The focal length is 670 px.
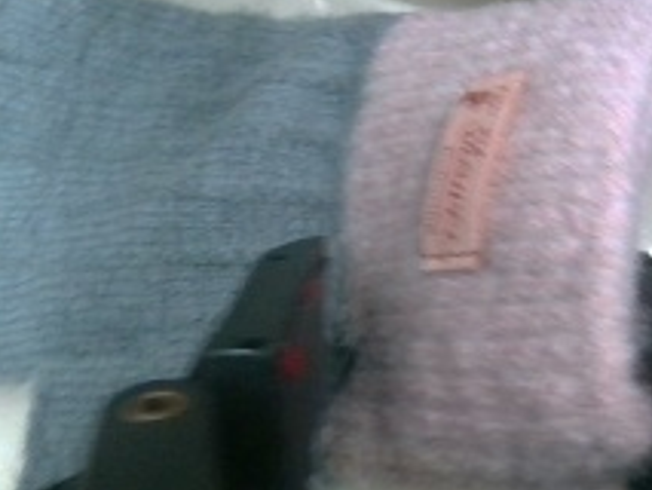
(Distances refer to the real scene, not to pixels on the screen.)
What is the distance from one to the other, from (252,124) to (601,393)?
85 mm

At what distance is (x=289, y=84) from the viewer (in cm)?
13.5

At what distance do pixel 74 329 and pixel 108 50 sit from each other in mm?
64

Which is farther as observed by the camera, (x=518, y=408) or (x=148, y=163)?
(x=148, y=163)

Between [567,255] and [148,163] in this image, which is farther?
[148,163]

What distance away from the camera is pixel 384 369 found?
0.087m

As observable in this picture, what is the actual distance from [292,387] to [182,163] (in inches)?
2.89

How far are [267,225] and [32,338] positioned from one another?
0.049m

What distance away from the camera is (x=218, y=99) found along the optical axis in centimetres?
14.4

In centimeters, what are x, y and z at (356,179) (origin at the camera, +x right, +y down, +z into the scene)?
(0.5, -1.0, 10.3)

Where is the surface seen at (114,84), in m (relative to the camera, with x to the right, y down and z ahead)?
(-0.045, -0.035, 0.150)

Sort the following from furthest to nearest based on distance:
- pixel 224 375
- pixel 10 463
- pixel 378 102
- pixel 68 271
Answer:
1. pixel 10 463
2. pixel 68 271
3. pixel 378 102
4. pixel 224 375

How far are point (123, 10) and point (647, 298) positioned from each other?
126mm

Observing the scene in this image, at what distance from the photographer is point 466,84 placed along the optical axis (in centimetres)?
9.7

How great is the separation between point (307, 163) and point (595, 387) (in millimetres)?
67

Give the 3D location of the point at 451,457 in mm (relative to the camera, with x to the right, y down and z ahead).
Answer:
(15, 26, 79)

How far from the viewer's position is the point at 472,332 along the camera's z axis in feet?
0.266

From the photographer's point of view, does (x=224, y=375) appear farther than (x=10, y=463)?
No

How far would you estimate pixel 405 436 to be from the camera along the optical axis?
83mm

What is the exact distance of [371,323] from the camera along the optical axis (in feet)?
0.298

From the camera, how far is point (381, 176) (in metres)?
0.100

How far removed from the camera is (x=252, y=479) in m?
0.071

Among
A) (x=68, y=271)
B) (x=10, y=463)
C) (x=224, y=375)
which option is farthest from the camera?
(x=10, y=463)
